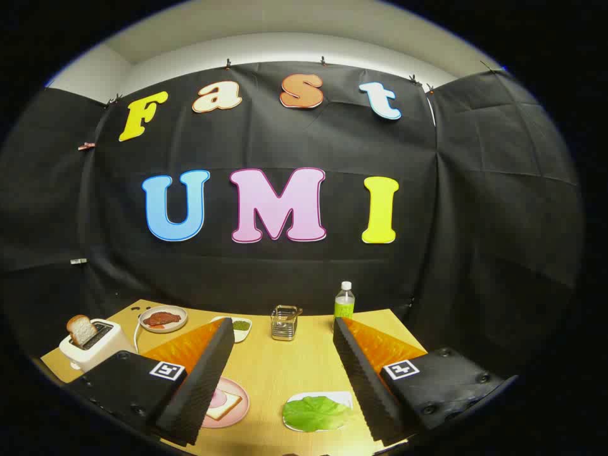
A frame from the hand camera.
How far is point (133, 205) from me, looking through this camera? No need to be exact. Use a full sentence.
From the lens, point (133, 205) is about 716 millimeters away.

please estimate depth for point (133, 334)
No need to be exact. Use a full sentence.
Along the camera's viewing axis, point (133, 334) is 441 millimeters out.

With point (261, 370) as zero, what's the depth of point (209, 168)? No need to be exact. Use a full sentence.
Seen from the camera, point (209, 168) lies further off than point (261, 370) by about 339 millimeters.

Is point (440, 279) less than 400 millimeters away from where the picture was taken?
no

